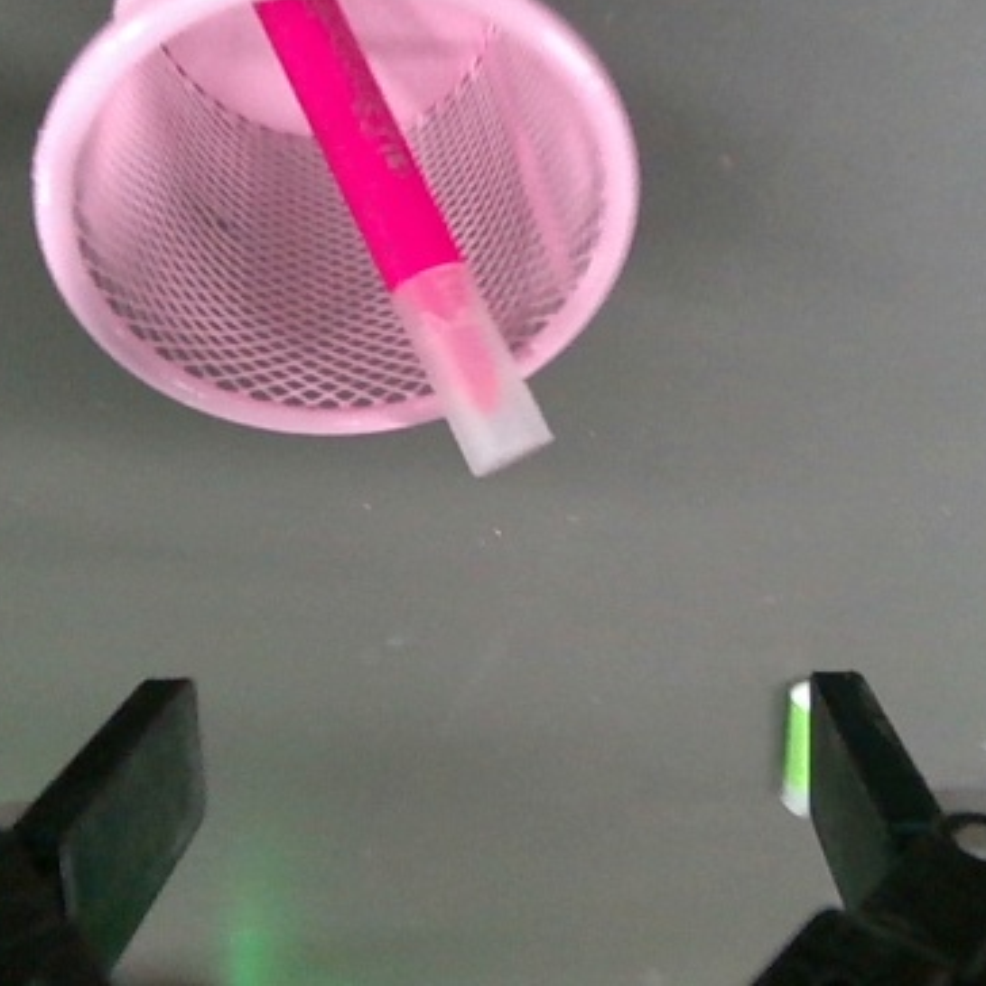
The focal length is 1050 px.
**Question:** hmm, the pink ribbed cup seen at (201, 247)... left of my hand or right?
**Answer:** That's left.

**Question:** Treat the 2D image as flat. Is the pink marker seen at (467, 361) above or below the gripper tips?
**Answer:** The pink marker seen at (467, 361) appears above the gripper tips in the 2D image.

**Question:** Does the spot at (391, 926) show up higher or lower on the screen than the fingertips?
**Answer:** In the picture, the spot at (391, 926) appears lower than the fingertips.

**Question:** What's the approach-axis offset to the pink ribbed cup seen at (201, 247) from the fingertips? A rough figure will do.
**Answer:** Roughly 4 centimetres.

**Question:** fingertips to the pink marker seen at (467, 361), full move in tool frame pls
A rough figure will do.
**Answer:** You'd move 1 centimetre to the left, 6 centimetres up and 1 centimetre forward.

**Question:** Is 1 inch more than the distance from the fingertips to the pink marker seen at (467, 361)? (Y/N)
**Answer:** N

